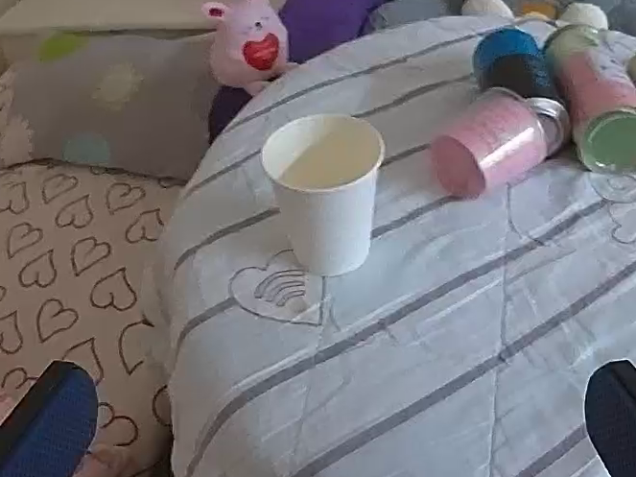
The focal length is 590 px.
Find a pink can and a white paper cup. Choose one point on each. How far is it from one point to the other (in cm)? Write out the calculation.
Pink can: at (496, 138), depth ≈ 40.7 cm
White paper cup: at (320, 164), depth ≈ 38.3 cm
Offset across the image ≈ 12.5 cm
Depth offset = 40.7 - 38.3 = 2.4 cm
Straight-line distance = √(offset across the image² + depth offset²) = √(12.5² + 2.4²) = 12.7 cm
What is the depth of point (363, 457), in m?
0.299
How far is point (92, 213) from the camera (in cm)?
109.6
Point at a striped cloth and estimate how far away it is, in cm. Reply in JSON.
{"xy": [379, 433], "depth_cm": 30.8}
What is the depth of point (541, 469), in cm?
28.0
